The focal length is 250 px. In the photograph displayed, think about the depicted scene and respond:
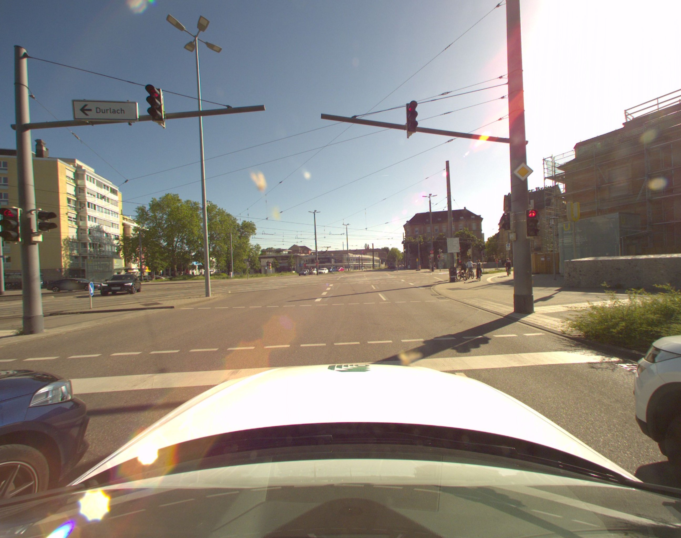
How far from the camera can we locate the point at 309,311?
922 cm

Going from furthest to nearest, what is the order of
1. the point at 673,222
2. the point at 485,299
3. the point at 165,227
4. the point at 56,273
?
the point at 165,227 → the point at 56,273 → the point at 673,222 → the point at 485,299

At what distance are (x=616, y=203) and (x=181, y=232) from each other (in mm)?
67240

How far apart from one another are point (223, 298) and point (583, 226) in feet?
81.9

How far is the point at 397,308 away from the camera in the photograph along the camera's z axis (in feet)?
31.6

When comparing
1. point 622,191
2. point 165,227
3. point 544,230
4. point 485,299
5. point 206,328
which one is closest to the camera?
point 206,328

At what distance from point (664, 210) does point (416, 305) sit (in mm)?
26357

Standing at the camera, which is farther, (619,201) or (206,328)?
(619,201)

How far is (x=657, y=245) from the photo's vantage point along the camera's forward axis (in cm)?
2127

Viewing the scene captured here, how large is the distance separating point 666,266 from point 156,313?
1966 centimetres

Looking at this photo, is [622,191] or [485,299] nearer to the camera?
[485,299]

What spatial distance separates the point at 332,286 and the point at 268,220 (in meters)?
7.34

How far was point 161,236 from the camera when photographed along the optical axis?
57.0m

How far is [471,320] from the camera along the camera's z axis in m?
7.22

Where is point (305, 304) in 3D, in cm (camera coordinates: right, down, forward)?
(-174, 161, 1118)

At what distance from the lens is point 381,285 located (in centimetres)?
2038

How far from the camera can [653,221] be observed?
66.3ft

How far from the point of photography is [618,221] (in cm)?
1677

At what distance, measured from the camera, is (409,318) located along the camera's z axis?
7634 millimetres

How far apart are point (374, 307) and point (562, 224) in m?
19.1

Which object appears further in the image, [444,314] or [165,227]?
[165,227]

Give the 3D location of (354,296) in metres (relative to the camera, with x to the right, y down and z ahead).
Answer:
(0.51, 1.55, 13.53)

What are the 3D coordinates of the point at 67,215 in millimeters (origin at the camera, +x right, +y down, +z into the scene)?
(-52119, -9641, 47870)
